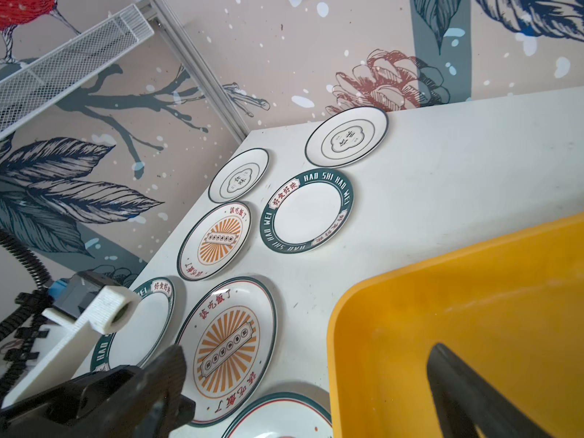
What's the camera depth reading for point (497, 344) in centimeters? 22 cm
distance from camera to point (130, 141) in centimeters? 62 cm
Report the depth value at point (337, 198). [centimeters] 42 cm
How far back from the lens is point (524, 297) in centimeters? 22 cm
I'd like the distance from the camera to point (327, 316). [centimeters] 32 cm
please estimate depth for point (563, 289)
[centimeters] 21 cm
